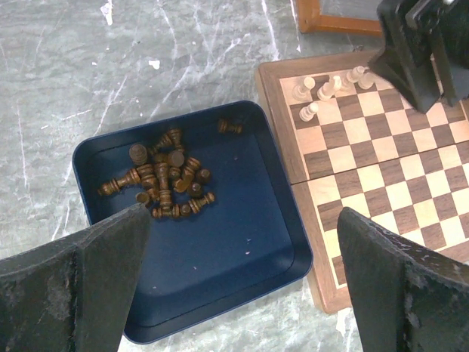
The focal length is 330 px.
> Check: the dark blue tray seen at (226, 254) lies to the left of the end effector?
Yes
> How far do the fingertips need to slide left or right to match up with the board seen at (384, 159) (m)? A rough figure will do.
0.16 meters right
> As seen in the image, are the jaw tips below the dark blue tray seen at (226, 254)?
No
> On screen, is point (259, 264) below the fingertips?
Yes
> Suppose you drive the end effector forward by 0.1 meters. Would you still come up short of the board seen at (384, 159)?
Yes
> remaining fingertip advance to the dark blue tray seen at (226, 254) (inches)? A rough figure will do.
3 inches
